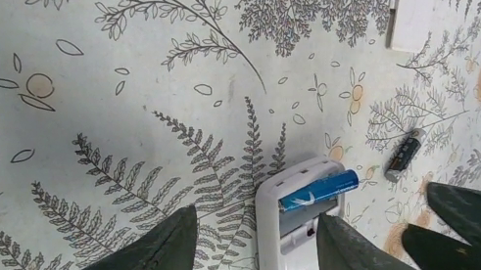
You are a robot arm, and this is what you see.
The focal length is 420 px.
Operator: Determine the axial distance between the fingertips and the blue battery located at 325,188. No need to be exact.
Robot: 4 centimetres.
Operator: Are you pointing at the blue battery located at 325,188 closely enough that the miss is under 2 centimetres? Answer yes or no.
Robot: No.
